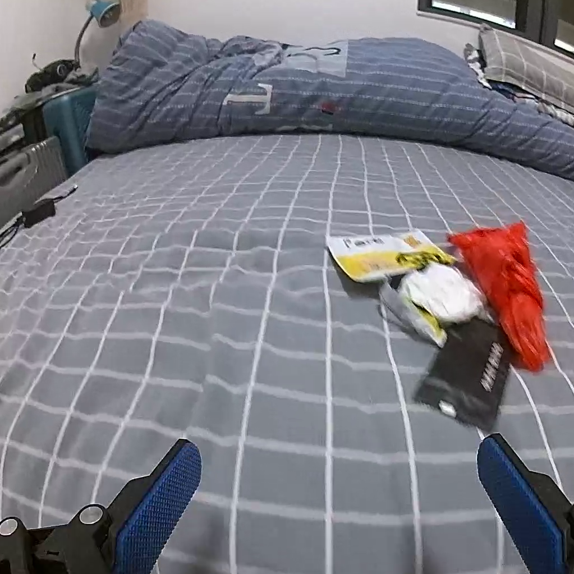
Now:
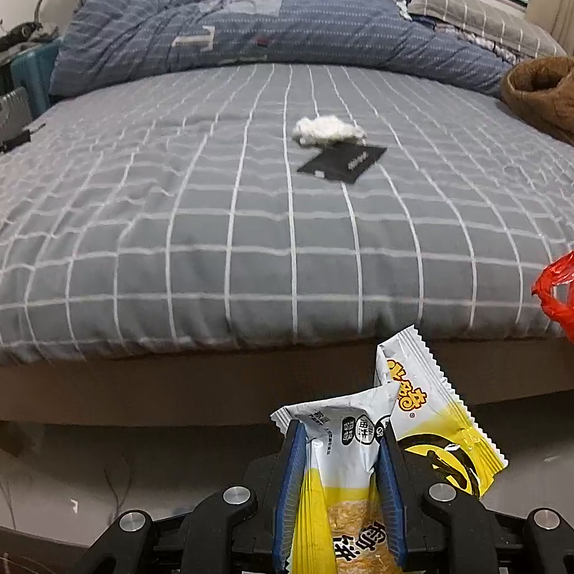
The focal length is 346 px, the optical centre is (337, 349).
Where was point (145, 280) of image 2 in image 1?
out of view
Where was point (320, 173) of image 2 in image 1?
[448, 406]
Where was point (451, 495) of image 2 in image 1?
on the gripper
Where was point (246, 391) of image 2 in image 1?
out of view
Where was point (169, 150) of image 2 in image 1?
[214, 318]
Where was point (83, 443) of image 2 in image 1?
hidden
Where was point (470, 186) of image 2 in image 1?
out of view
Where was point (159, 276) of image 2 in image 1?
out of view
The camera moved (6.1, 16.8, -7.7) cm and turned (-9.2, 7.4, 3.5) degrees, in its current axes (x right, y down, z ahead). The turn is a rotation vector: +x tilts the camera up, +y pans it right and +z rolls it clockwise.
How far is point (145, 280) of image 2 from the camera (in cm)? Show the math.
Match in image 1: out of view, so can't triangulate
Depth by eye ≈ 22.9 cm
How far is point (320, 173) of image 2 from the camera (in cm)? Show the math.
Match in image 1: (448, 406)
Lens distortion: too large to triangulate
Depth by eye ≈ 30.6 cm
